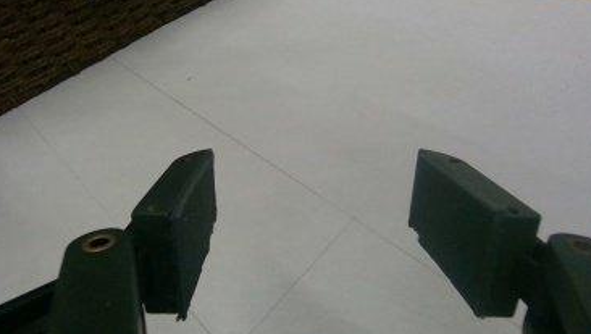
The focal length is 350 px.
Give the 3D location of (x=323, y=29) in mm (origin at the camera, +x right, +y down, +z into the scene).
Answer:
(26, -126, 320)

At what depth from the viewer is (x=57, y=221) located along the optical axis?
213mm

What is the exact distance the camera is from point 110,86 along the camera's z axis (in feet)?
0.98

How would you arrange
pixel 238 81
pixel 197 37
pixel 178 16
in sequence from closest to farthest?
pixel 238 81
pixel 197 37
pixel 178 16

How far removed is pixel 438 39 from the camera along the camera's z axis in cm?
29.2

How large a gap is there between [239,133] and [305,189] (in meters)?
0.07

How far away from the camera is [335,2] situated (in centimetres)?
34.9

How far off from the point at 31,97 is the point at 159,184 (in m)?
0.30

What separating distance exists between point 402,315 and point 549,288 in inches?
4.24

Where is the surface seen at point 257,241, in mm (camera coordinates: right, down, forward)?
(-21, 40, 192)

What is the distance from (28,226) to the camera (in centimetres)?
21.2

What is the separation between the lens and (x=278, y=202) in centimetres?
20.6

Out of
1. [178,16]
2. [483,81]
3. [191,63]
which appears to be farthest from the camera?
[178,16]

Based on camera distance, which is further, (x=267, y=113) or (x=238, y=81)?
(x=238, y=81)

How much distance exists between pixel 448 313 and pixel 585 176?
0.12 meters

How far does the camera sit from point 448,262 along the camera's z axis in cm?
8.7

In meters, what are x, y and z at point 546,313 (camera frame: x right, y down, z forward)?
(0.045, 0.026, 0.065)

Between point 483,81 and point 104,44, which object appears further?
point 104,44

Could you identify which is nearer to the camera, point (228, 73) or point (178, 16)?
point (228, 73)

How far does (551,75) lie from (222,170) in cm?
23.9

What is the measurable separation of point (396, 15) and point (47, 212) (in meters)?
0.32

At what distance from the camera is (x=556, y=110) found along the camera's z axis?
9.05 inches

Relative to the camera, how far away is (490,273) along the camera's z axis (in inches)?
2.89
